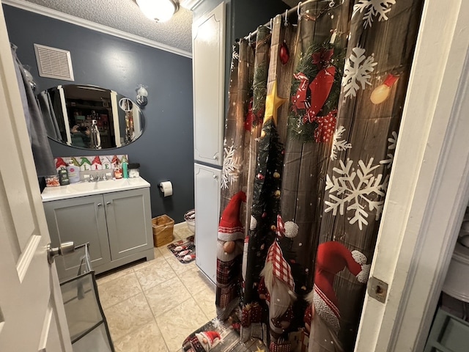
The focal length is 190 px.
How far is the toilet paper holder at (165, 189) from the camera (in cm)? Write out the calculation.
Opposite edges: (165, 180), (165, 197)
Actual span ≈ 21.8 cm
Span in the image = 197 - 180 = 17 px
Depth = focal length * actual span / span in the image = 190 * 21.8 / 17 = 243.6 cm
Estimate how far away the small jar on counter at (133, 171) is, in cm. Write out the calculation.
Opposite edges: (133, 162), (133, 177)
Actual span ≈ 17.5 cm
Span in the image = 177 - 162 = 15 px
Depth = focal length * actual span / span in the image = 190 * 17.5 / 15 = 221.7 cm
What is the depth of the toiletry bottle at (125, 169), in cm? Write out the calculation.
Opposite edges: (124, 161), (125, 178)
Actual span ≈ 19.6 cm
Span in the image = sqrt((125 - 124)^2 + (178 - 161)^2) = 17 px
Depth = focal length * actual span / span in the image = 190 * 19.6 / 17 = 219.1 cm
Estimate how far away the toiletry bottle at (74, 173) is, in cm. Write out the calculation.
Opposite edges: (72, 163), (76, 182)
Actual span ≈ 20.6 cm
Span in the image = sqrt((76 - 72)^2 + (182 - 163)^2) = 19 px
Depth = focal length * actual span / span in the image = 190 * 20.6 / 19 = 206.0 cm
